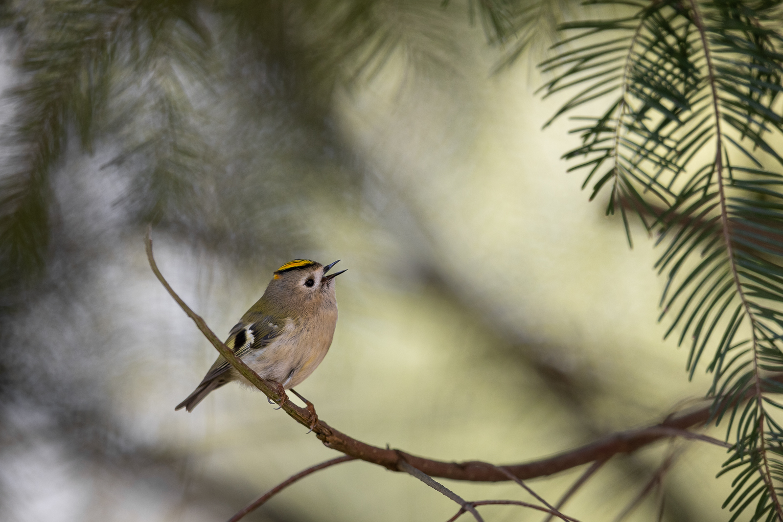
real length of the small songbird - 3.3 inches
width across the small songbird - 1.4 inches
